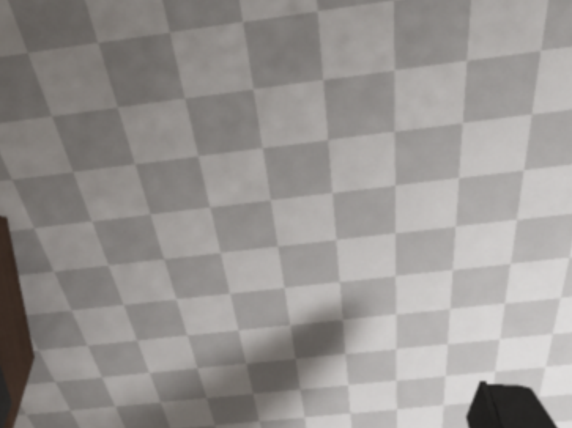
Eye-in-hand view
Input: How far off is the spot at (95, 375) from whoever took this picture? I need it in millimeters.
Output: Measured from the camera, the spot at (95, 375) is 168 mm away.
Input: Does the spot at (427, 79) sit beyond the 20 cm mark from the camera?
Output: no
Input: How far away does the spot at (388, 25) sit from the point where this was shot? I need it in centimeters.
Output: Looking through the camera, the spot at (388, 25) is about 11.6 cm away.
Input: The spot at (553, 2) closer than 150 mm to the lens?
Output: yes
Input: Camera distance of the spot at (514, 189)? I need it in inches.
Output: The z-distance from the camera to the spot at (514, 189) is 5.4 in.
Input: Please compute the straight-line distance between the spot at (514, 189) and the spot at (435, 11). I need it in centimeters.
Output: From the spot at (514, 189) to the spot at (435, 11) it is 4.2 cm.
